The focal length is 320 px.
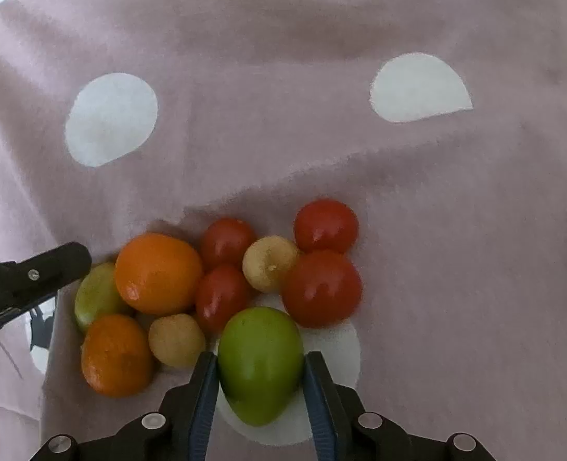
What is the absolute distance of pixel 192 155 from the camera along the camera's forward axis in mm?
163

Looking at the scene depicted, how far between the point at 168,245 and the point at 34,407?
167mm

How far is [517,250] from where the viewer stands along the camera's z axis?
10.8cm

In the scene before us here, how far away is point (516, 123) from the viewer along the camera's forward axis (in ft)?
0.395

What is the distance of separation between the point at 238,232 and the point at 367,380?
0.276 ft

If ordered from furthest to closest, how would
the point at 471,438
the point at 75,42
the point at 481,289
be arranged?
the point at 75,42
the point at 481,289
the point at 471,438

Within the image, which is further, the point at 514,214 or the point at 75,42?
the point at 75,42

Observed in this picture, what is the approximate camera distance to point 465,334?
0.105 meters

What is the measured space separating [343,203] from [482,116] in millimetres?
87

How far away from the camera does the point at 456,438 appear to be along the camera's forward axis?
62mm

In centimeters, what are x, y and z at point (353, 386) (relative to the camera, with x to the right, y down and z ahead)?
(2.8, 5.9, 11.0)

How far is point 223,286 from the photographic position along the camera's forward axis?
0.130m

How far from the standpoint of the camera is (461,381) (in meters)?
0.096

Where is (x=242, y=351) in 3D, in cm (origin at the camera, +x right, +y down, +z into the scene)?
(-1.3, 4.0, 10.0)

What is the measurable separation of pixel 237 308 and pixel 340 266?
0.150 ft

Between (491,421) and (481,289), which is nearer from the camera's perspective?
(491,421)

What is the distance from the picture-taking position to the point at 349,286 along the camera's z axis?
0.366 feet

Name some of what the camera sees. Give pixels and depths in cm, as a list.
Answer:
- pink cloth (314, 77): 18.1 cm
- yellow-green fruit (97, 294): 14.4 cm
- green fruit (260, 364): 9.8 cm
